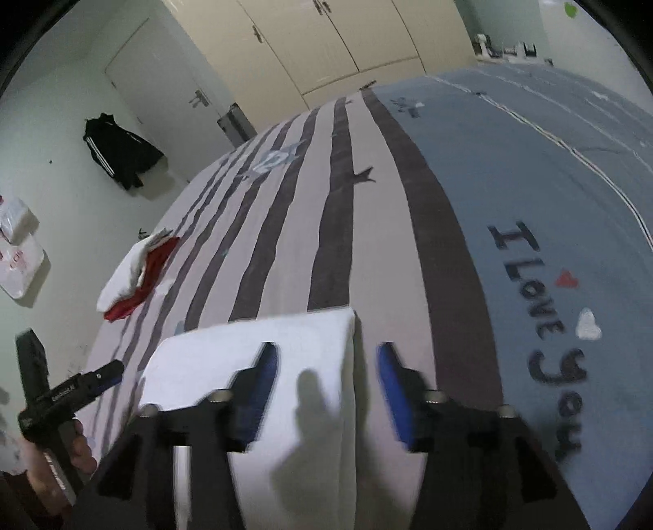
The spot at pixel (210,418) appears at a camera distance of 64 millimeters.
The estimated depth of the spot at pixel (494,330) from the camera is 135 millimeters.
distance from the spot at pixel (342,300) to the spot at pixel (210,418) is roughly 155 millimeters
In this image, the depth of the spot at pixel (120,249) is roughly 1569 millimeters.
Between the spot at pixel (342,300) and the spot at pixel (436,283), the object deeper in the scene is the spot at pixel (342,300).
